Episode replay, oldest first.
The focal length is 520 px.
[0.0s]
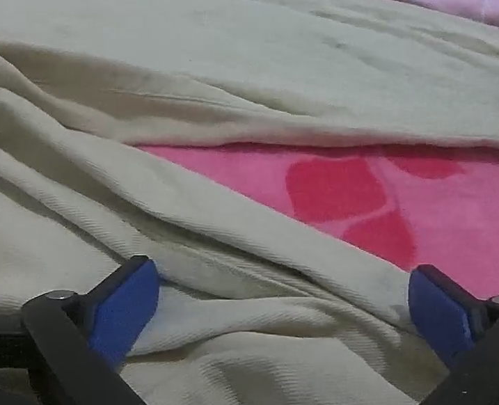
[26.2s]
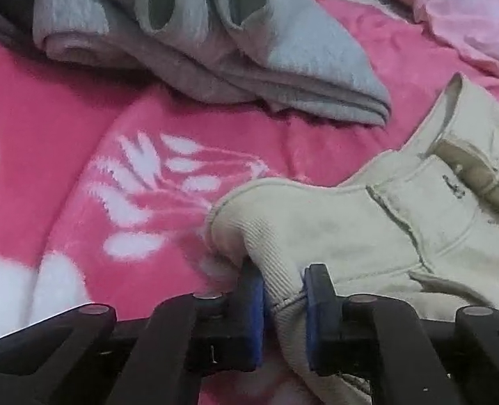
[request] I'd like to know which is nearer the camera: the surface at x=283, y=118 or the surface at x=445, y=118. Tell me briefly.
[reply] The surface at x=283, y=118 is in front.
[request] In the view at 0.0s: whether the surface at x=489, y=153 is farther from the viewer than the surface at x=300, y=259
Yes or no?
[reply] yes
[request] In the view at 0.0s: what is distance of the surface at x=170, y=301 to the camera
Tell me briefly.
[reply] It's 14.1 centimetres away.
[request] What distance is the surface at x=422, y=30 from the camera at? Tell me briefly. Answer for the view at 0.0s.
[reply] Its depth is about 40.0 centimetres.
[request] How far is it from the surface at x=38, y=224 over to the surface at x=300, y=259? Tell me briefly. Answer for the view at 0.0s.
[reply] About 8.2 centimetres, straight-line.
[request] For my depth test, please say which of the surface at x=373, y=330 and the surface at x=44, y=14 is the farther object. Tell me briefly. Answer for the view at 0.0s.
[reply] Probably the surface at x=44, y=14.
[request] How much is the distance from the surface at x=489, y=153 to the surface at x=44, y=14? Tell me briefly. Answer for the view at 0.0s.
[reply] Best guess: 26.9 centimetres.
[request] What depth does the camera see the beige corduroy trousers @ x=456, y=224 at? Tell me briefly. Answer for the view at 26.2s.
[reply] 22.1 centimetres from the camera.
